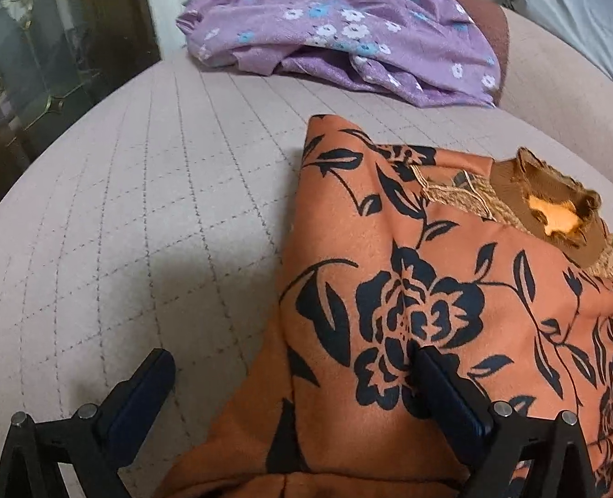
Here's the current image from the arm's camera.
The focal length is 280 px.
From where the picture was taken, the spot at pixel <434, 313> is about 10.8 cm away.
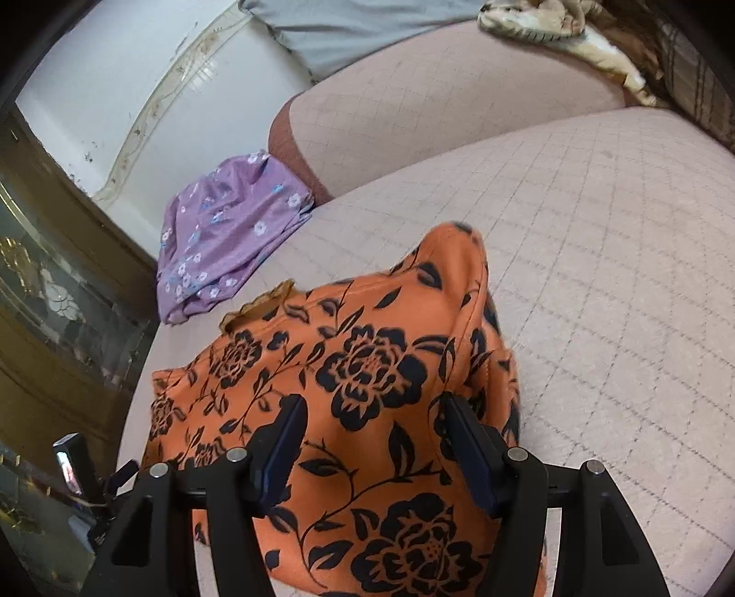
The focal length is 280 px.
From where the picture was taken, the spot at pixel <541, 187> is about 23.5 cm away.
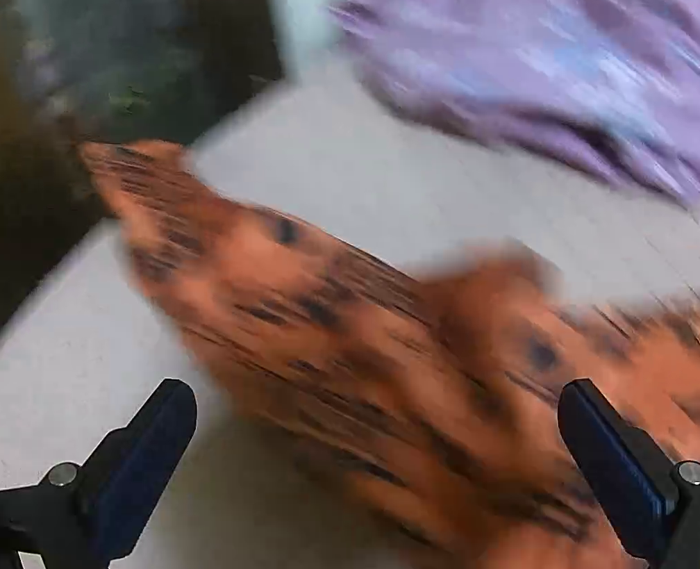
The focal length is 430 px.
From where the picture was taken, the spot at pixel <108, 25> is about 52.7 cm away.
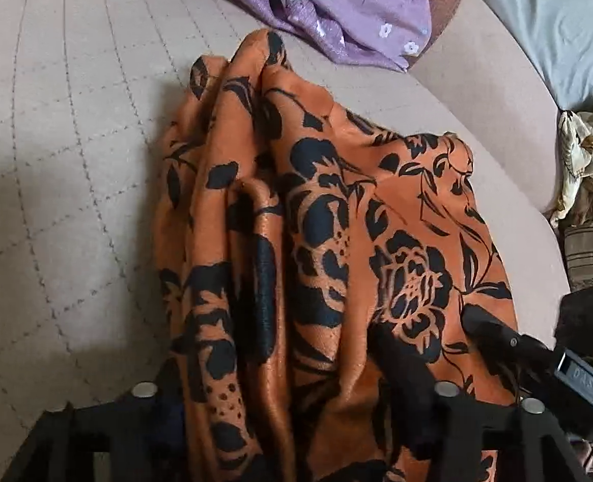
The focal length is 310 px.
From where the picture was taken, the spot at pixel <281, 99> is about 11.3 cm away.
